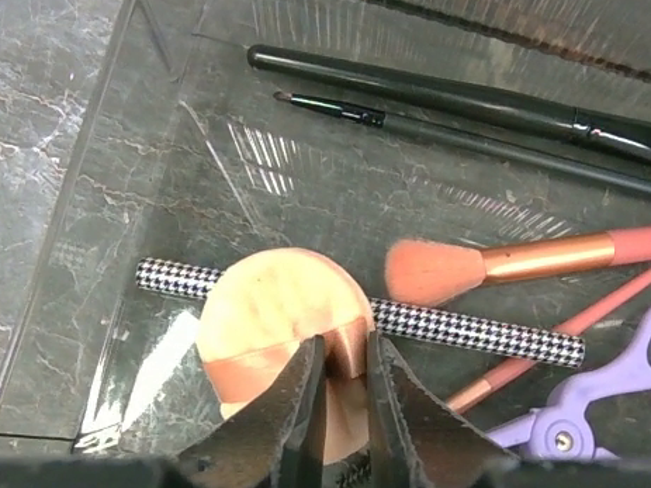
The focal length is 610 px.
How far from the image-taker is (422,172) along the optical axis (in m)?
0.20

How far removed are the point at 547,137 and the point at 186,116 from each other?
0.389 ft

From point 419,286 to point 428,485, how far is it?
0.382ft

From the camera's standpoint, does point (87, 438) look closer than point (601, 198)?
Yes

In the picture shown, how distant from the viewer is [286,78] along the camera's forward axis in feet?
0.68

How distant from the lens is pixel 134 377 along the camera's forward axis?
18.2cm

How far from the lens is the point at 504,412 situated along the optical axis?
0.567ft

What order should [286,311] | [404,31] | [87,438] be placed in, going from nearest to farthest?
[286,311] < [87,438] < [404,31]

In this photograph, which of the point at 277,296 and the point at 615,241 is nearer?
the point at 277,296

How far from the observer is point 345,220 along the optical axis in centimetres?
19.6

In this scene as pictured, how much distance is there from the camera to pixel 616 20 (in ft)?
0.43

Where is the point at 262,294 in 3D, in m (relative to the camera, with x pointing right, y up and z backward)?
(-0.016, -0.013, -0.151)

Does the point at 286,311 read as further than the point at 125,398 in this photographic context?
No

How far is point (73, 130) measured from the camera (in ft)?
0.68

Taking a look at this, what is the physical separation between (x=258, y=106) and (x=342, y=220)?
0.161 ft

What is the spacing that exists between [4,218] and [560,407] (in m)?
0.18

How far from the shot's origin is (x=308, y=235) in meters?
0.19

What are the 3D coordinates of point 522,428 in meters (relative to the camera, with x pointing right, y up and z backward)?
(0.052, -0.049, -0.155)

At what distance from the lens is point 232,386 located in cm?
15.0

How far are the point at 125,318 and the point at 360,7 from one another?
134 millimetres

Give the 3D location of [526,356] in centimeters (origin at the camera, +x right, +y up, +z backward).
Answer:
(5.8, -3.2, -17.0)

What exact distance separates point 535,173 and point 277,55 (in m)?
0.09

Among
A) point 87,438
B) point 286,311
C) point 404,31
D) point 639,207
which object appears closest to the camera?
point 286,311
